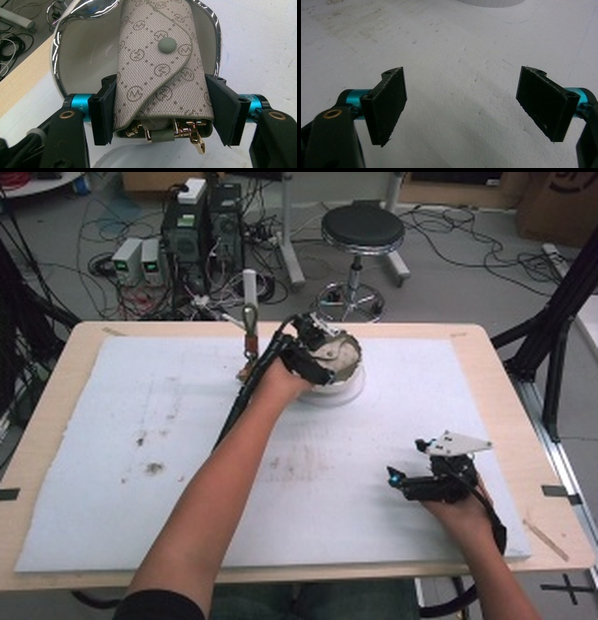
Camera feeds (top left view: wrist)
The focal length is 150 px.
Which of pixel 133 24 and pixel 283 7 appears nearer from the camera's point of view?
pixel 133 24

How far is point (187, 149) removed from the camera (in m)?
0.164

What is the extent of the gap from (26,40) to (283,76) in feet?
4.740

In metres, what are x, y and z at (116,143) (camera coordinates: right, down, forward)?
(-0.036, 0.066, 0.170)

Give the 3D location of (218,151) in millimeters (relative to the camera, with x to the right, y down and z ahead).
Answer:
(75, 72, 160)

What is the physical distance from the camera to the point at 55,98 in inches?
8.05

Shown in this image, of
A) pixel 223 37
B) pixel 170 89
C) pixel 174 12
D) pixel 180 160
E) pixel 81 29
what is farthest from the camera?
pixel 223 37

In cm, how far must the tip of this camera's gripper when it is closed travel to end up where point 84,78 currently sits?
6.5

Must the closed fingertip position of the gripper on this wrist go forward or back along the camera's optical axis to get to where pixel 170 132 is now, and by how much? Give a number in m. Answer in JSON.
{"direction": "back", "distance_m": 0.036}

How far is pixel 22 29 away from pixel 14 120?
1.325 meters

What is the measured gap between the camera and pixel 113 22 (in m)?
0.135

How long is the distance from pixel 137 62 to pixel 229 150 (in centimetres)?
14.7

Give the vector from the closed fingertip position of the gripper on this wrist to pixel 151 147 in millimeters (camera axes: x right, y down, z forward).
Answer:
(-6, 63, 55)

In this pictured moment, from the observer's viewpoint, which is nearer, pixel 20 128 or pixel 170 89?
pixel 170 89

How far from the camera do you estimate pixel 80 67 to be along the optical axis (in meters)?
0.123

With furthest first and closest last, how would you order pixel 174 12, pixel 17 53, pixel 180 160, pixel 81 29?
1. pixel 17 53
2. pixel 180 160
3. pixel 81 29
4. pixel 174 12

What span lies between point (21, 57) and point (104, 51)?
1248 millimetres

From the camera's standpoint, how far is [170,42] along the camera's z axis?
3.02 inches

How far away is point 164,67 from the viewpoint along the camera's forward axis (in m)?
0.074

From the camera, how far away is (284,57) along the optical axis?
0.190 metres

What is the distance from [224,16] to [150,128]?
221mm

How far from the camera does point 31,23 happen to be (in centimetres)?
109.9

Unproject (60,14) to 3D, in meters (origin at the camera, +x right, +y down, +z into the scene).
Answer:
(-0.635, -0.504, 1.088)

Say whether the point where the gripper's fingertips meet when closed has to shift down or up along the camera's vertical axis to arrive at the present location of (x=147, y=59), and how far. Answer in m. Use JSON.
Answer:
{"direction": "up", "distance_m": 0.020}

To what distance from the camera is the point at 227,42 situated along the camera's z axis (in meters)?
0.207

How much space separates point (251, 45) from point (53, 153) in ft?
0.781

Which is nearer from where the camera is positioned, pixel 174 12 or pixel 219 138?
pixel 174 12
